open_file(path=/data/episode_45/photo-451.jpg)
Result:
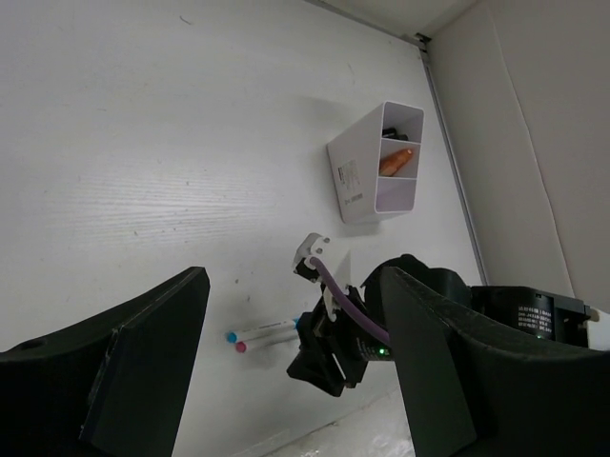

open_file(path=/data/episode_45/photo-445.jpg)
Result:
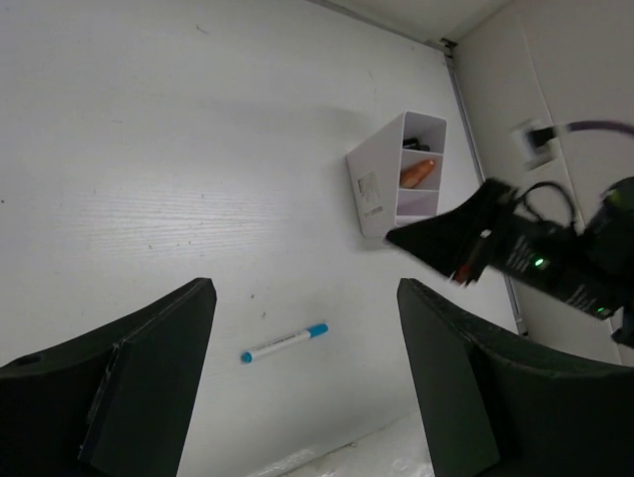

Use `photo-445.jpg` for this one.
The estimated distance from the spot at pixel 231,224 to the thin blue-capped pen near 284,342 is 6.3 inches.
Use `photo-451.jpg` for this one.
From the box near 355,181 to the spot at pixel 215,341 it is 11.9 inches.
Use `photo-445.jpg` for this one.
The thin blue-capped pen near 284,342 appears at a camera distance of 19.1 inches.
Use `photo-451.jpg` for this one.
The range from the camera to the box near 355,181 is 22.2 inches.
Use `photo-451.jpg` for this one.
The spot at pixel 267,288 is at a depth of 19.3 inches.
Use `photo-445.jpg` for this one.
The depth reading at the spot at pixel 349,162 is 24.7 inches.
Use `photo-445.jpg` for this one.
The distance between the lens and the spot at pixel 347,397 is 20.4 inches.
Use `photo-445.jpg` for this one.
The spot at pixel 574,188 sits 29.6 inches from the camera.
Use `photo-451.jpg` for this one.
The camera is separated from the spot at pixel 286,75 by 23.7 inches.
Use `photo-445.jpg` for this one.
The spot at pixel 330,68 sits 26.2 inches from the camera.
